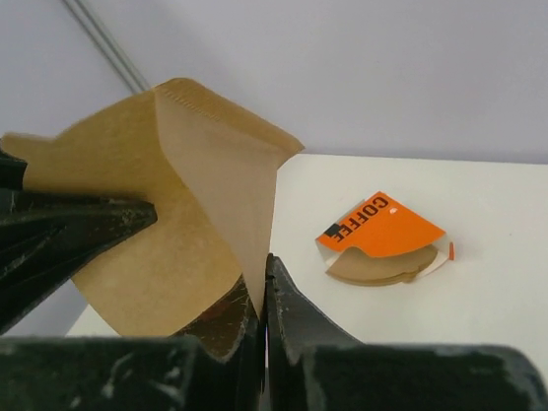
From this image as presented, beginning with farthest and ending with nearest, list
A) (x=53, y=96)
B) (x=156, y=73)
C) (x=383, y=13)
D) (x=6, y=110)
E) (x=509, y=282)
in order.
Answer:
(x=156, y=73) → (x=53, y=96) → (x=6, y=110) → (x=383, y=13) → (x=509, y=282)

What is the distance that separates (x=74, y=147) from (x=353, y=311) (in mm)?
481

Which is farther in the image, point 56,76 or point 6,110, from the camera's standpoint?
point 56,76

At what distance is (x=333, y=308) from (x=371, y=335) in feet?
0.22

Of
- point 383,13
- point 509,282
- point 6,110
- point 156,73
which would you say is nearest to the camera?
point 509,282

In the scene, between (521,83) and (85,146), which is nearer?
(85,146)

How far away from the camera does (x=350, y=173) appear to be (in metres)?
0.71

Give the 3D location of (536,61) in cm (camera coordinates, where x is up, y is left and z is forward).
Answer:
(17.8, -32.5, 47.3)

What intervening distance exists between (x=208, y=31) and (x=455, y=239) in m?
0.53

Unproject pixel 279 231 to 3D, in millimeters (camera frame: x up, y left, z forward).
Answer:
(-46, -10, 693)

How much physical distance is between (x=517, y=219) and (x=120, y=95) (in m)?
0.80

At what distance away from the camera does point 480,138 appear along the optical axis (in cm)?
59.0

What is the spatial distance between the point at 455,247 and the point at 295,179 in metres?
0.33

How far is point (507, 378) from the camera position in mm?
31

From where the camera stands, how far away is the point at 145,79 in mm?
868

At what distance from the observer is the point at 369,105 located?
2.105ft

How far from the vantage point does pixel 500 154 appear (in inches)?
23.43

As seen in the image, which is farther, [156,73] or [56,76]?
[156,73]

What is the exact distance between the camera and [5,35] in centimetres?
67.0

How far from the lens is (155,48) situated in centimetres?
77.3

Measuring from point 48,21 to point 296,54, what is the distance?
18.82 inches

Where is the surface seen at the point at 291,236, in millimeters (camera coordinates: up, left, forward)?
(-54, -30, 675)

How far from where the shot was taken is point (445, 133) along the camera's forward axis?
61.3 centimetres
